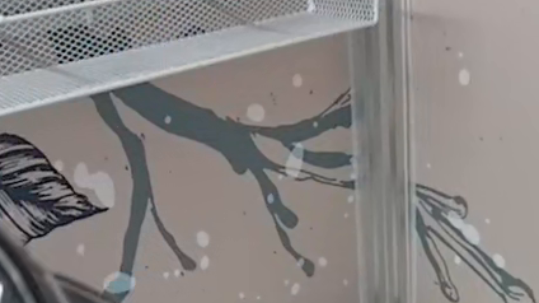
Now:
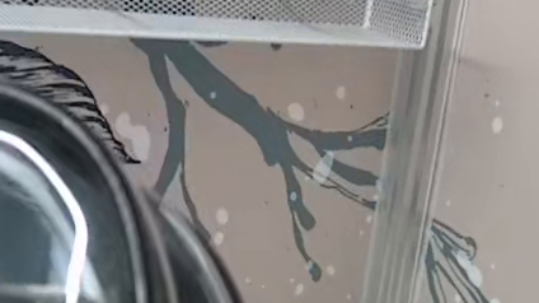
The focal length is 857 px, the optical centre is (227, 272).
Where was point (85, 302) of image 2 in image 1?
moved
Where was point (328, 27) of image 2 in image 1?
[273, 22]
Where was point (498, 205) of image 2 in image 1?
[482, 159]
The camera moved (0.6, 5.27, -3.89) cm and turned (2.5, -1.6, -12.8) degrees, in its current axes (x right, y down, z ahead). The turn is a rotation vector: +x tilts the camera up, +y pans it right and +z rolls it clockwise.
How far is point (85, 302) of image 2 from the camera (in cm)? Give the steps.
Match in image 1: it moved, so can't triangulate
Depth ≈ 9.9 cm
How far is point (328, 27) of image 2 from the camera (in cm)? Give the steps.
Match in image 1: (273, 22)
Lens distortion: small, but non-square pixels can throw off triangulation
Depth ≈ 68.7 cm
